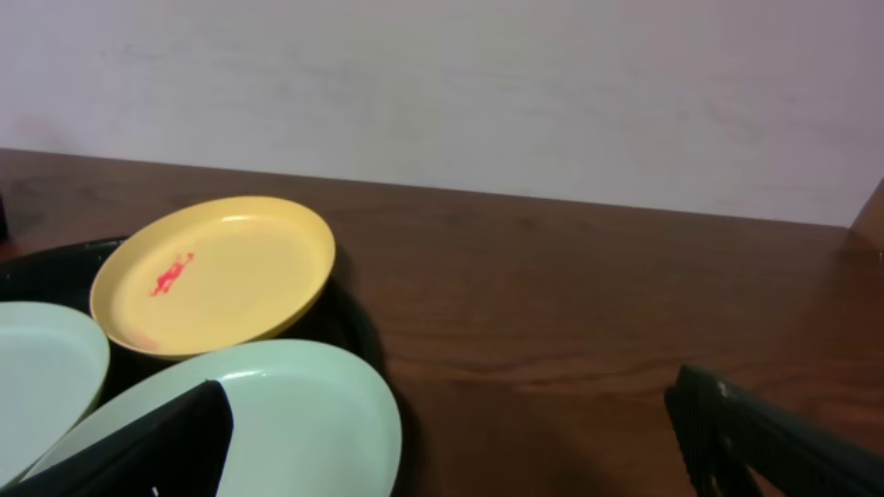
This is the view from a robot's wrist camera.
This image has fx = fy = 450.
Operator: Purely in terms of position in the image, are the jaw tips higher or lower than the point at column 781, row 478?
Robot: higher
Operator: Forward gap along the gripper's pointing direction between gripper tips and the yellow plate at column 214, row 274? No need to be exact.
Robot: 0.26 m
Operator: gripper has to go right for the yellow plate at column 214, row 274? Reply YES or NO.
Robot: NO
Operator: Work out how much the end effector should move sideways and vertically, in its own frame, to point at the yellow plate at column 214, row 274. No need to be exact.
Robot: 0.19 m to the left and 0.10 m down
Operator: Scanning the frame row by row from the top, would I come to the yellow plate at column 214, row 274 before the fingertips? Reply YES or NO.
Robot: YES
